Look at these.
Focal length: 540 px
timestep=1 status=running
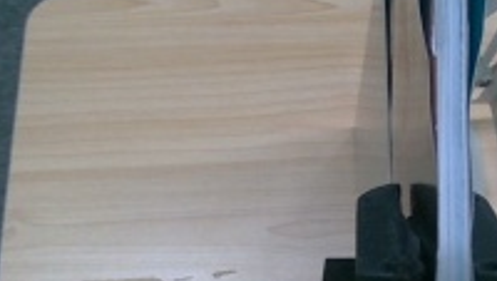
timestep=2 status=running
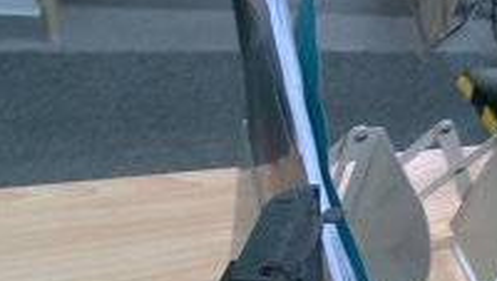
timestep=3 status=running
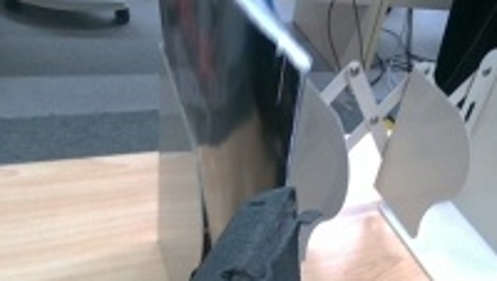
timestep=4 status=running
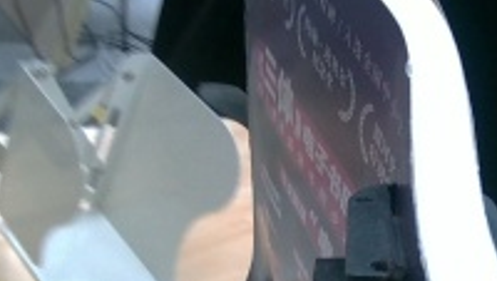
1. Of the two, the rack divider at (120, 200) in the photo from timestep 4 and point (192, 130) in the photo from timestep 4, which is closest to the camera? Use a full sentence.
Of the rack divider at (120, 200) in the photo from timestep 4 and point (192, 130) in the photo from timestep 4, the shallower in depth is point (192, 130) in the photo from timestep 4.
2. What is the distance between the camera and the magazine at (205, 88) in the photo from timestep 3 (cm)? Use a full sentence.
The magazine at (205, 88) in the photo from timestep 3 is at a depth of 22.7 centimetres.
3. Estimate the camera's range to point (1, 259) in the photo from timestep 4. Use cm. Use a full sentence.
Looking through the camera, point (1, 259) in the photo from timestep 4 is about 46.3 centimetres away.
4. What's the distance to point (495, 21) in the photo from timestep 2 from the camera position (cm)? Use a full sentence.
Along the camera's viewing axis, point (495, 21) in the photo from timestep 2 is 196.3 centimetres out.
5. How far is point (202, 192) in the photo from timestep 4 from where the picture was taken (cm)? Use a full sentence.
The distance from the camera to point (202, 192) in the photo from timestep 4 is 44.7 centimetres.
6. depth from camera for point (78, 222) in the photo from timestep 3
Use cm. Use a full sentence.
Measured from the camera, point (78, 222) in the photo from timestep 3 is 45.9 centimetres away.
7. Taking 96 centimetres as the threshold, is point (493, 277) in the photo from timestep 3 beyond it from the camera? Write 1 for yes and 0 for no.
0
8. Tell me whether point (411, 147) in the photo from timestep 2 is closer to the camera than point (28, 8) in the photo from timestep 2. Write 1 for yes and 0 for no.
1
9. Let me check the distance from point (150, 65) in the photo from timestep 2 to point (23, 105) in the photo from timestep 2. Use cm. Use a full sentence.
The distance of point (150, 65) in the photo from timestep 2 from point (23, 105) in the photo from timestep 2 is about 33.0 centimetres.
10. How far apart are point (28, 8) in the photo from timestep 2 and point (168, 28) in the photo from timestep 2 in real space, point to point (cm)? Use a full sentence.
The 3D distance between point (28, 8) in the photo from timestep 2 and point (168, 28) in the photo from timestep 2 comes to 35.5 centimetres.
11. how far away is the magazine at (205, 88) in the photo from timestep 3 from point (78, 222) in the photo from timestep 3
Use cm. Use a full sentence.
The estimated distance from the magazine at (205, 88) in the photo from timestep 3 to point (78, 222) in the photo from timestep 3 is 27.3 centimetres.
